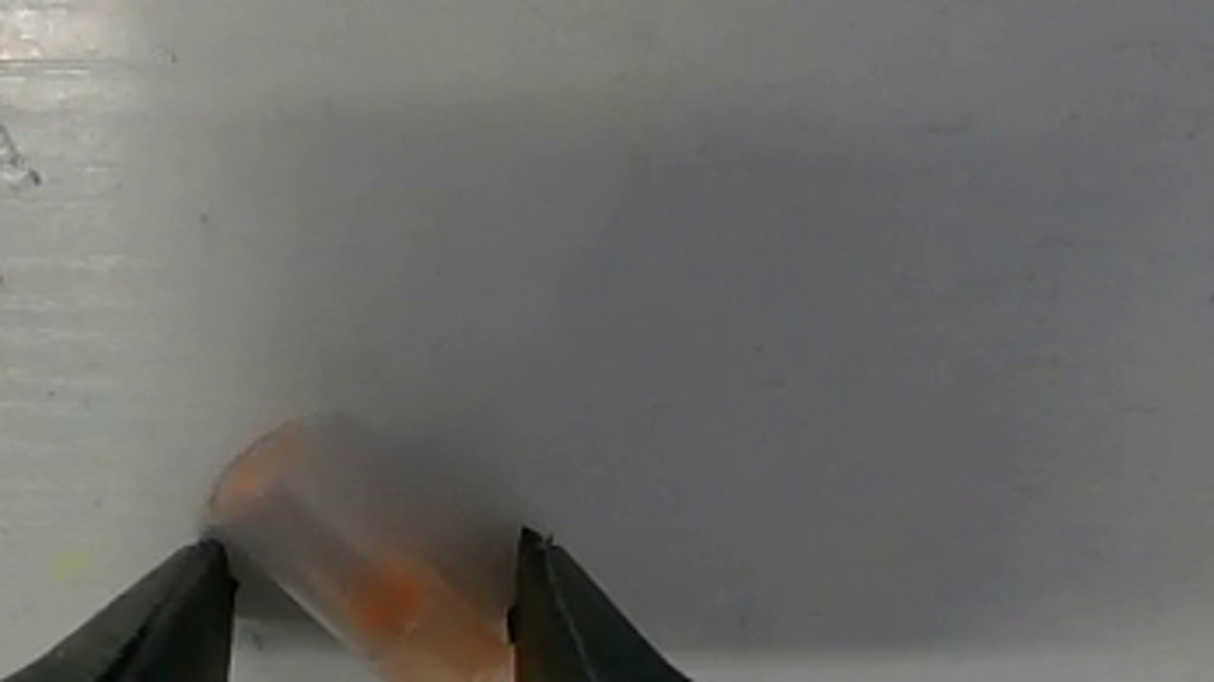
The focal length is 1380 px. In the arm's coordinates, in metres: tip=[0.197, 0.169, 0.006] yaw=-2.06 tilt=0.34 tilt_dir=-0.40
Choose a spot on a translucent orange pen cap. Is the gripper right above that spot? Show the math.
Translucent orange pen cap: at (323, 508)
Going straight down, the gripper lands at: (367, 574)
Gap right in the picture ≈ -0.004 m
Gap up in the picture ≈ 0.009 m
Picture right, in the arm's axes = (cos(yaw), sin(yaw)) = (cos(-2.06), sin(-2.06)) = (-0.470, -0.883)
Picture up, in the arm's axes = (-sin(yaw), cos(yaw)) = (0.883, -0.470)
Move = gap right × picture right + gap up × picture up = -0.004 × (-0.470, -0.883) + 0.009 × (0.883, -0.470) = (0.010, -0.001) m
Goal = tip + move = (0.197, 0.169) + (0.010, -0.001) = (0.207, 0.168) m
Length of the move = √(0.010² + (-0.001)²) = 0.010 m
Lined up (within 0.02 m)? 0.010 < 0.02, so yes
